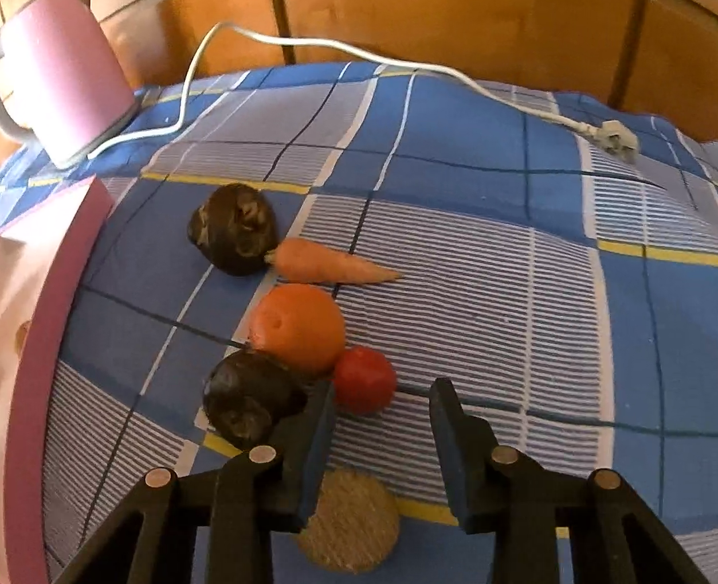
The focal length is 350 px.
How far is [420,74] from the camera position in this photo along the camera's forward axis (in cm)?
26.4

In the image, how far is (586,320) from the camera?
14.6 cm

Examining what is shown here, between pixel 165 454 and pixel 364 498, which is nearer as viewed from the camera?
pixel 364 498

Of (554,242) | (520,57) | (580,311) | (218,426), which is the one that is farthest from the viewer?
(520,57)

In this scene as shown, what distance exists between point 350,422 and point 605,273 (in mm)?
155

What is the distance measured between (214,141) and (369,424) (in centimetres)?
26.3

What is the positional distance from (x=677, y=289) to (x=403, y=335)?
0.168 meters

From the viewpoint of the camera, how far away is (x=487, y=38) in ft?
0.911

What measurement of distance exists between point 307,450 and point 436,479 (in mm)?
68

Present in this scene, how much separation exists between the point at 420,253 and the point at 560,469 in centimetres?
12.4

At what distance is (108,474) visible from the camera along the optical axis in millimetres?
121

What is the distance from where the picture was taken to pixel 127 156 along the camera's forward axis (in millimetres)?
284

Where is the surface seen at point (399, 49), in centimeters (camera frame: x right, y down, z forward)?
(4.0, -26.6, 32.0)

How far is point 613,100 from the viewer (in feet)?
0.898

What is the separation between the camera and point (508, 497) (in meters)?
0.059

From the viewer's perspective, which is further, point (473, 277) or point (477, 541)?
point (473, 277)

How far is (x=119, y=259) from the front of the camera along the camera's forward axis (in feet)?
0.661

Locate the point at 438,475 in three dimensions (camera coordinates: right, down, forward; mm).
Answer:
(29, 70, 118)

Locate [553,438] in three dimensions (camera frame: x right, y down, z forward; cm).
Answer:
(7.8, 6.0, 11.9)

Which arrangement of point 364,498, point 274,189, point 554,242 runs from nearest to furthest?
1. point 364,498
2. point 554,242
3. point 274,189

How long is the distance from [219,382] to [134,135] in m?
0.339

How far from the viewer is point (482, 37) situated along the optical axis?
27.9cm

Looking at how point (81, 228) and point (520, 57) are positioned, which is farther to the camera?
point (520, 57)
